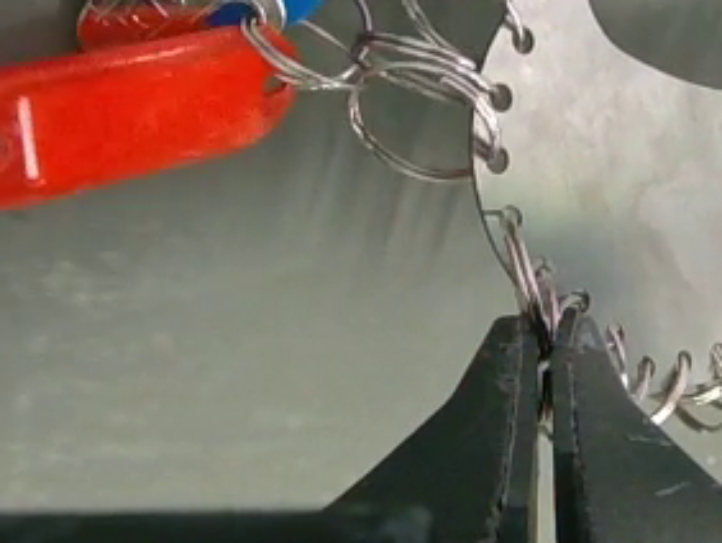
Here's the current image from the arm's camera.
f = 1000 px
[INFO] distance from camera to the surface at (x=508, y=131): 0.148 m
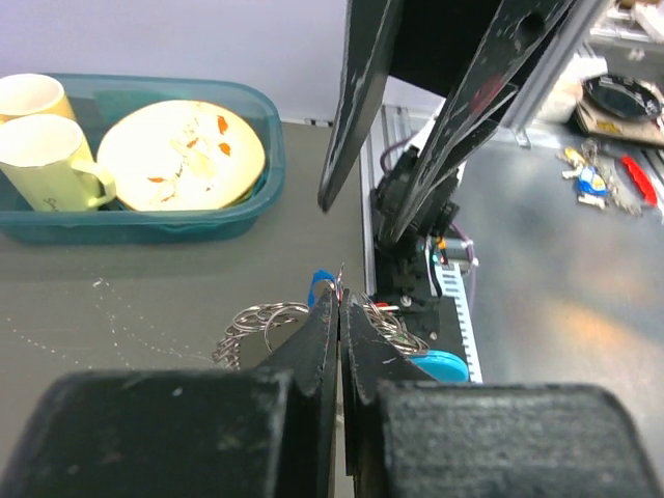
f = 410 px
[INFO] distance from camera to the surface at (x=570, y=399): 0.032 m
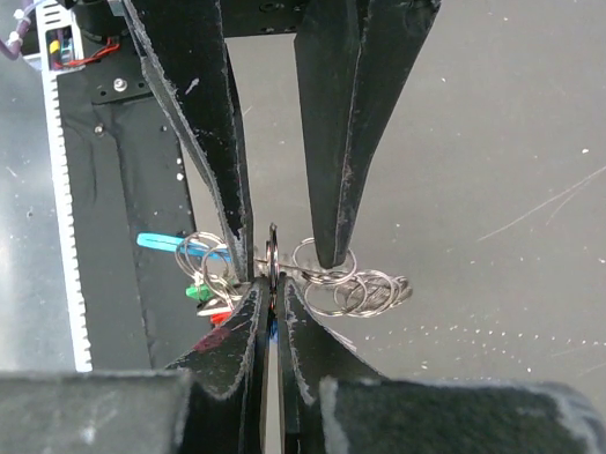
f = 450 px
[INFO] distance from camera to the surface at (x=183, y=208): 0.442 m
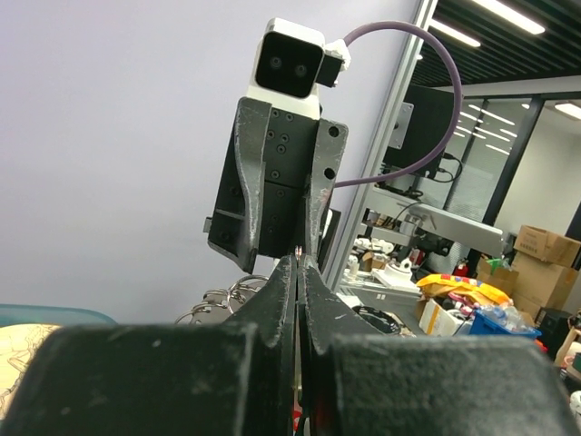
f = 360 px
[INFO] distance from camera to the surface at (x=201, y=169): 0.696 m
